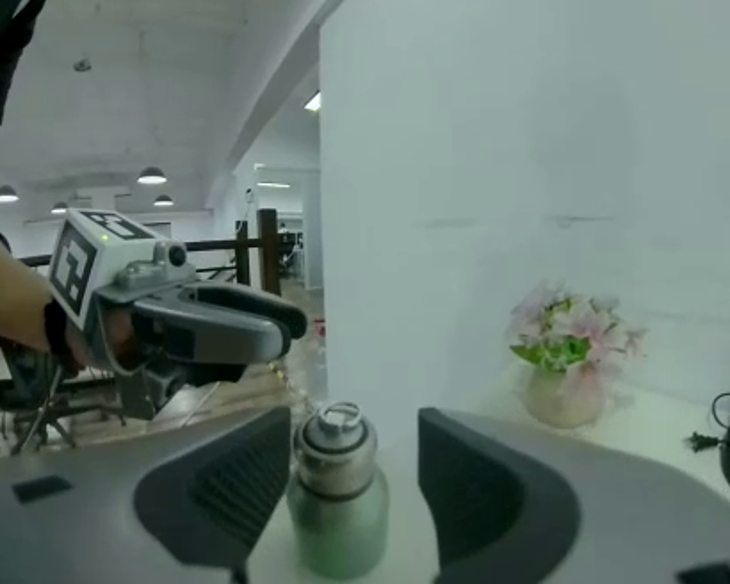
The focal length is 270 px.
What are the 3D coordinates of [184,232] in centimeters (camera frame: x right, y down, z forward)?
(-407.7, -131.9, 522.2)

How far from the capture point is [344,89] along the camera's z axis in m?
0.932

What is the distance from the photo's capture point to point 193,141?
4074 mm

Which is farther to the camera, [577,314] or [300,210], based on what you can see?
[300,210]

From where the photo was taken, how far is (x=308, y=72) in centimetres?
147.5

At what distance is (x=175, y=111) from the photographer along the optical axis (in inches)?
125.53

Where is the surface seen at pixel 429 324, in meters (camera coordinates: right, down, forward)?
(0.181, 0.092, 0.743)

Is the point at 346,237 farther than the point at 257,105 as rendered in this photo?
No

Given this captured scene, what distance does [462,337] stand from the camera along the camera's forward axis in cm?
65.7

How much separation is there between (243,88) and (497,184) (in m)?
2.962

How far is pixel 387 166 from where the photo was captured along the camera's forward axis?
0.803 m

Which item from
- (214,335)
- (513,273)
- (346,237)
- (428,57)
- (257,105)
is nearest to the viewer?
(214,335)

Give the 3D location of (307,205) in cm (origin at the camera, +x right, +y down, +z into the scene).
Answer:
(-112.1, -168.8, 499.7)

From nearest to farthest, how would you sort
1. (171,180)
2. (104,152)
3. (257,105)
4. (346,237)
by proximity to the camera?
1. (346,237)
2. (257,105)
3. (104,152)
4. (171,180)

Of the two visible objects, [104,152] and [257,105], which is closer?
[257,105]

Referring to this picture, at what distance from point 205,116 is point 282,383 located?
14.965ft

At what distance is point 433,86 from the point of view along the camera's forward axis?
0.606m

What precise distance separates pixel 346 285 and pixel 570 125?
889 millimetres

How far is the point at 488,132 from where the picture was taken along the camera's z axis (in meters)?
0.519

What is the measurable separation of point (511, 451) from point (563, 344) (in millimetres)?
295

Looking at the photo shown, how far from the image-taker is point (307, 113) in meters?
3.780

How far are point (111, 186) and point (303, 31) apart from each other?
19.630ft

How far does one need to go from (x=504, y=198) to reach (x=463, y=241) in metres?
0.139
